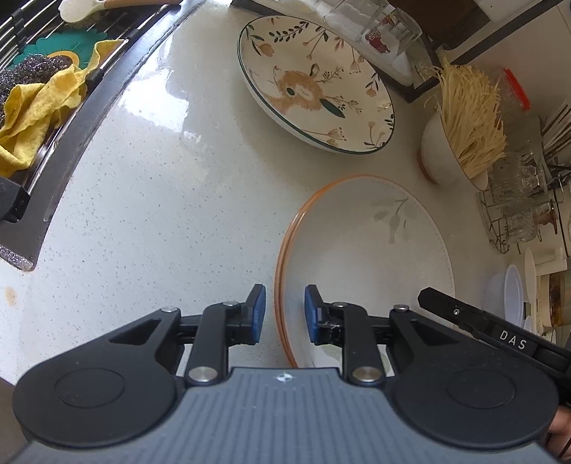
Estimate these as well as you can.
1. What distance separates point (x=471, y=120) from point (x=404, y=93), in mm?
Around 129 millimeters.
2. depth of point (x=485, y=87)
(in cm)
That's 24.1 centimeters.
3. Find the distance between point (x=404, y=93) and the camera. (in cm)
Around 34.8 centimeters.
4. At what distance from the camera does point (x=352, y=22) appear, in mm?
Roughly 312 millimeters.
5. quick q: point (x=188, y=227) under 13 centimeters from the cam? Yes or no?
no
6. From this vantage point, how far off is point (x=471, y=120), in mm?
About 251 millimeters.
